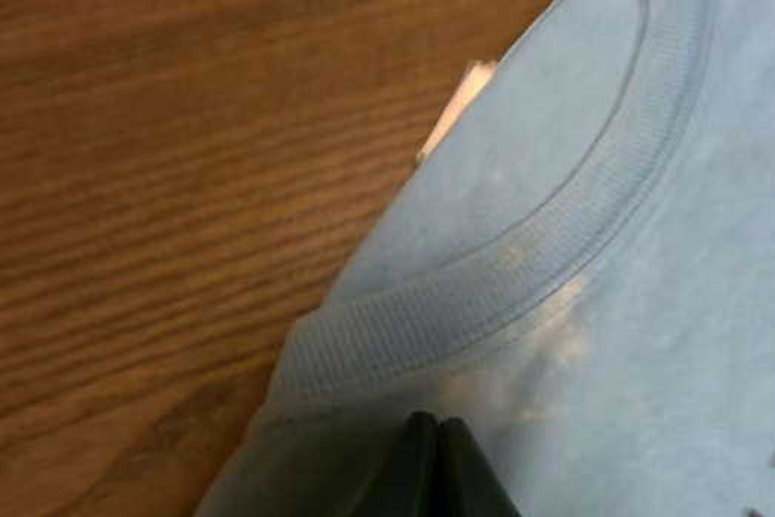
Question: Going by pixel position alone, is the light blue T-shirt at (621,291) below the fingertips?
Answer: No.

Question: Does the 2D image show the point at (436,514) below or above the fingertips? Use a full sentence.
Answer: In the 2D image, the point at (436,514) is below the fingertips.

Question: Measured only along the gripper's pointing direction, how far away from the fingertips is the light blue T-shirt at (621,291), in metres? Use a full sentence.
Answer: Along where the gripper points, the separation between its tips and the light blue T-shirt at (621,291) is 0.028 m.

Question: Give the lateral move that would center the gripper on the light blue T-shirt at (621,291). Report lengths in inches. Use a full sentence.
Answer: The left/right gap between the gripper fingers and the light blue T-shirt at (621,291) measures 1.7 in right.

